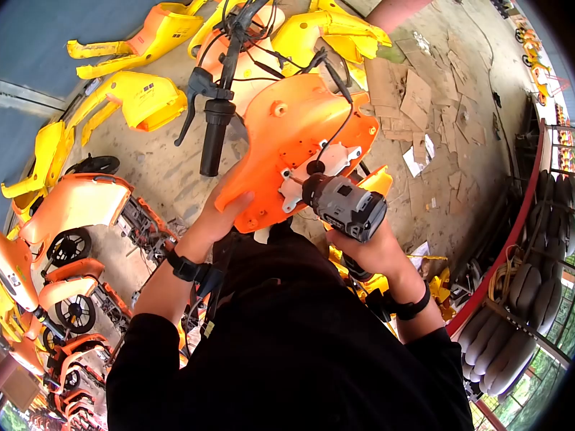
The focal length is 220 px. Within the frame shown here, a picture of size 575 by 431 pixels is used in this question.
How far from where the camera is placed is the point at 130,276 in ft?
3.942

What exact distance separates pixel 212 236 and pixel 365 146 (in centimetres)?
29.4

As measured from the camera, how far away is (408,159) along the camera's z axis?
4.825 ft

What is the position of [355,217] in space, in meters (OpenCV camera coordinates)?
(0.075, 0.002, 0.235)

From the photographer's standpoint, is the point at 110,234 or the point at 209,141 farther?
the point at 110,234

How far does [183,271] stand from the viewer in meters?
0.320

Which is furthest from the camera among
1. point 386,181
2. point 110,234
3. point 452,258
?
point 452,258

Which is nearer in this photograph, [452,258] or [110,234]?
[110,234]

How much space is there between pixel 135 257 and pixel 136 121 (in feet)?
2.882

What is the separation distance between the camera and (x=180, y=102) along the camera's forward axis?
3.590 ft

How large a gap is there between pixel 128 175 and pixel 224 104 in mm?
1221

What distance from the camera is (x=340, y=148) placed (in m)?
0.344

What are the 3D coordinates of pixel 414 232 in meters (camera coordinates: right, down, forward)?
(1.053, 0.141, 1.607)

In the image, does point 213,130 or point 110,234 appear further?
point 110,234

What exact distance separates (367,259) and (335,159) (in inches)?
6.31

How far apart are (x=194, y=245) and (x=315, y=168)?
0.227 m

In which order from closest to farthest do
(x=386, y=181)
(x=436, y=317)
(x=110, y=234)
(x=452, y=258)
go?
1. (x=436, y=317)
2. (x=386, y=181)
3. (x=110, y=234)
4. (x=452, y=258)

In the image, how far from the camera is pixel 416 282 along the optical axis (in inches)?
11.07

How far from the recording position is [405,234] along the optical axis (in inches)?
61.68

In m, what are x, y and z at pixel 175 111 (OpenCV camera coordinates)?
(-0.660, -0.633, 1.099)

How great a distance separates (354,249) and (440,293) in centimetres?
204.8

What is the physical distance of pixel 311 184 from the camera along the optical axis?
0.280 m

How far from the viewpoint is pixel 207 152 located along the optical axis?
36.1 centimetres
